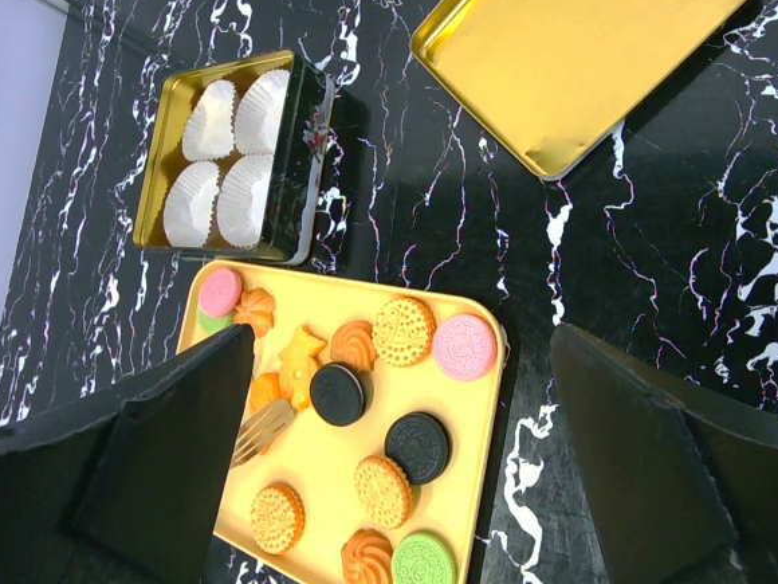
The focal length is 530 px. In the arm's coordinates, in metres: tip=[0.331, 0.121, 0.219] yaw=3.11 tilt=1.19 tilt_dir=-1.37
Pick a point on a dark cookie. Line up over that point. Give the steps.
Dark cookie: at (417, 439)
Going straight down, the gripper lands at: (570, 372)
Offset right in the picture ≈ -0.099 m
Offset up in the picture ≈ -0.041 m
Picture right, in the arm's axes = (cos(yaw), sin(yaw)) = (cos(3.11), sin(3.11)) = (-1.000, 0.032)
Picture up, in the arm's axes = (-sin(yaw), cos(yaw)) = (-0.032, -1.000)
Move = offset right × picture right + offset up × picture up = -0.099 × (-1.000, 0.032) + (-0.041) × (-0.032, -1.000) = (0.100, 0.038) m
Target = tip + move = (0.331, 0.121) + (0.100, 0.038) = (0.431, 0.159) m
Distance to move = √(0.100² + 0.038²) = 0.107 m
Lined up before moving (within 0.02 m)? 0.107 ≥ 0.02, so no
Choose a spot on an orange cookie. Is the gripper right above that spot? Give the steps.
Orange cookie: at (384, 493)
Going straight down, the gripper lands at: (570, 372)
Offset right in the picture ≈ -0.122 m
Offset up in the picture ≈ -0.075 m
Picture right, in the arm's axes = (cos(yaw), sin(yaw)) = (cos(3.11), sin(3.11)) = (-1.000, 0.032)
Picture up, in the arm's axes = (-sin(yaw), cos(yaw)) = (-0.032, -1.000)
Move = offset right × picture right + offset up × picture up = -0.122 × (-1.000, 0.032) + (-0.075) × (-0.032, -1.000) = (0.124, 0.071) m
Target = tip + move = (0.331, 0.121) + (0.124, 0.071) = (0.455, 0.192) m
Distance to move = √(0.124² + 0.071²) = 0.143 m
Lined up (within 0.02 m)? 0.143 ≥ 0.02, so no
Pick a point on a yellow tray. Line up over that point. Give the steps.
Yellow tray: at (315, 455)
Going straight down, the gripper lands at: (570, 372)
Offset right in the picture ≈ -0.193 m
Offset up in the picture ≈ -0.056 m
Picture right, in the arm's axes = (cos(yaw), sin(yaw)) = (cos(3.11), sin(3.11)) = (-1.000, 0.032)
Picture up, in the arm's axes = (-sin(yaw), cos(yaw)) = (-0.032, -1.000)
Move = offset right × picture right + offset up × picture up = -0.193 × (-1.000, 0.032) + (-0.056) × (-0.032, -1.000) = (0.195, 0.050) m
Target = tip + move = (0.331, 0.121) + (0.195, 0.050) = (0.526, 0.171) m
Distance to move = √(0.195² + 0.050²) = 0.201 m
Lined up before moving (within 0.02 m)? 0.201 ≥ 0.02, so no
